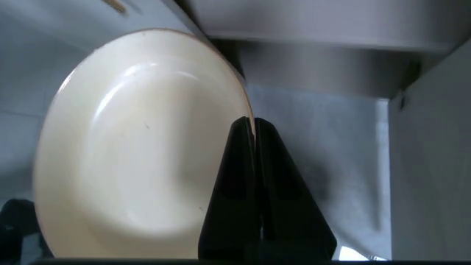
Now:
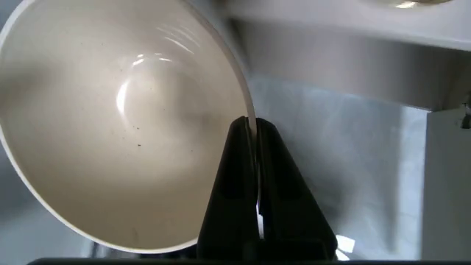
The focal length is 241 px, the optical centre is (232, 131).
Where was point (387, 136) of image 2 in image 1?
[366, 127]
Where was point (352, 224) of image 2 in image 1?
[341, 205]
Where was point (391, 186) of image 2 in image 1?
[373, 171]
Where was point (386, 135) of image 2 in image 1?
[365, 127]
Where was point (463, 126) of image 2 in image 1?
[401, 106]
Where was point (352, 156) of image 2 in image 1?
[336, 146]
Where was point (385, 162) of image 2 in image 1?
[366, 150]
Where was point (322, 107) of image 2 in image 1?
[308, 107]
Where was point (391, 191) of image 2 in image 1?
[373, 175]
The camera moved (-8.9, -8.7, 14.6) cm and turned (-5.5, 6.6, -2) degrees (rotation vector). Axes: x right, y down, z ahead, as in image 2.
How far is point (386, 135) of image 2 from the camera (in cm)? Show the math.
Same point in image 1: (365, 127)
Lens distortion: small
Corrected for the turn = (365, 127) rotated by (5.5, -6.6, 2) degrees = (332, 109)
Parallax in x = 332 - 386 = -54 px
Pixels from centre = 332 - 232 = 100 px
Depth = (focal length × move right - pixels from centre × move ahead) / parallax = (241 × (-8.9) - 100 × 14.6) / (-54) = (-2144.9 - 1460) / (-54) = -3604.9 / (-54) = 66.8 cm
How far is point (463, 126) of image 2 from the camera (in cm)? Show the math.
Same point in image 1: (401, 106)
Lens distortion: small
Corrected for the turn = (401, 106) rotated by (5.5, -6.6, 2) degrees = (365, 90)
Parallax in x = 365 - 463 = -98 px
Pixels from centre = 365 - 232 = 133 px
Depth = (focal length × move right - pixels from centre × move ahead) / parallax = (241 × (-8.9) - 133 × 14.6) / (-98) = (-2144.9 - 1941.8) / (-98) = -4086.7 / (-98) = 41.7 cm
